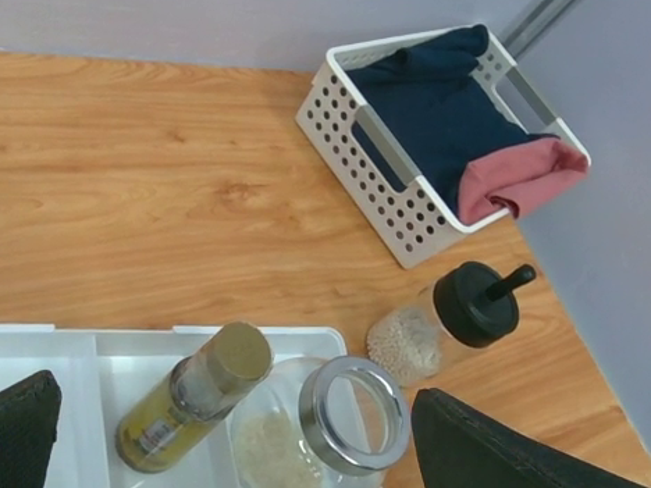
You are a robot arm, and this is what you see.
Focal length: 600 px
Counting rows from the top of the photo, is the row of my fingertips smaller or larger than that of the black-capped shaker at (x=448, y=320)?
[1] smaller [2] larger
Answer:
[2]
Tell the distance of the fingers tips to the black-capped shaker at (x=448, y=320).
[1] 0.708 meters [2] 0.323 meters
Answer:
[2]
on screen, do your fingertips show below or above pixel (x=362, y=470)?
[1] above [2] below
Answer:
[1]
